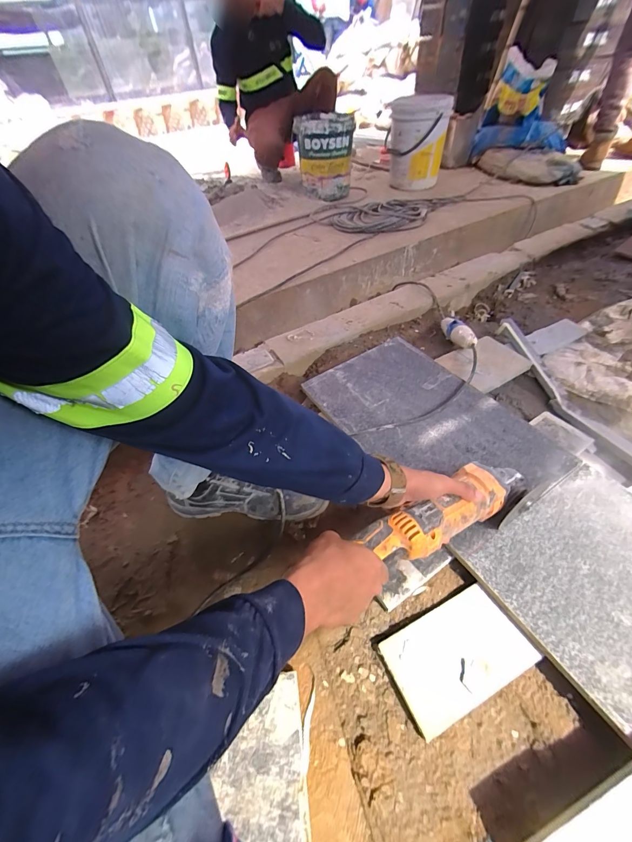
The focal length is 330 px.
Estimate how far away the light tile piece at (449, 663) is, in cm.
43.3
